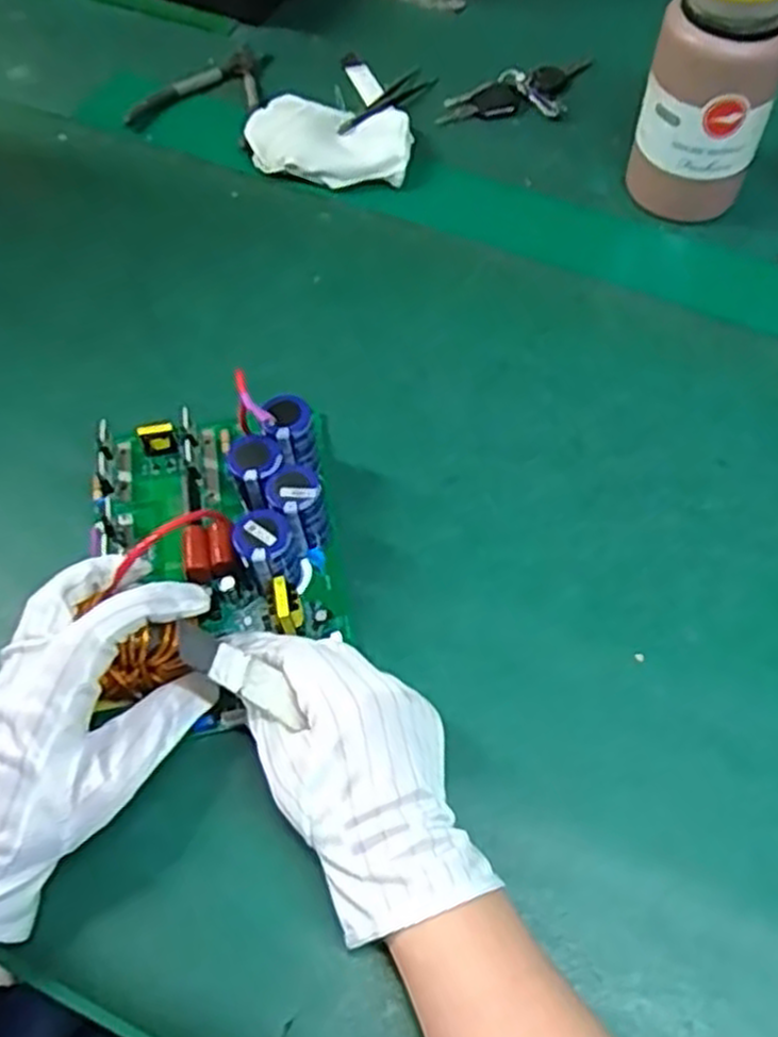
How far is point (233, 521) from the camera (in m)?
0.392
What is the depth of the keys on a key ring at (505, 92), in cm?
69.6
